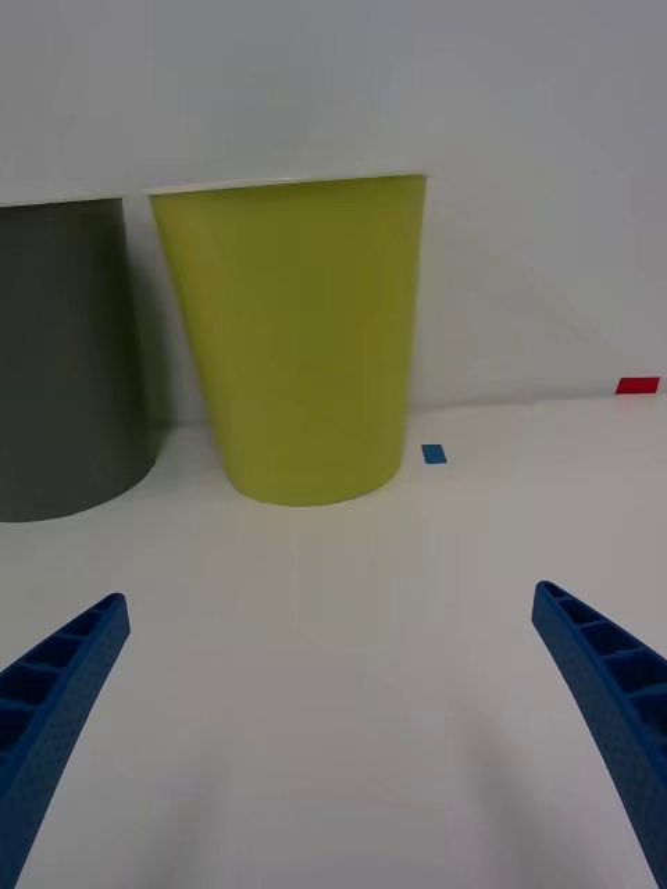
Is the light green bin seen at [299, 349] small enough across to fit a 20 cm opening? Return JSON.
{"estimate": true}
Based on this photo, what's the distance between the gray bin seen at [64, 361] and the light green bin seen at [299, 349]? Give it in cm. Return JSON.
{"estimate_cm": 17.1}
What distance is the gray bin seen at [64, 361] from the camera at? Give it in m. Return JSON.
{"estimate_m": 0.386}
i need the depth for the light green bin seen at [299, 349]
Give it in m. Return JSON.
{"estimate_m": 0.360}
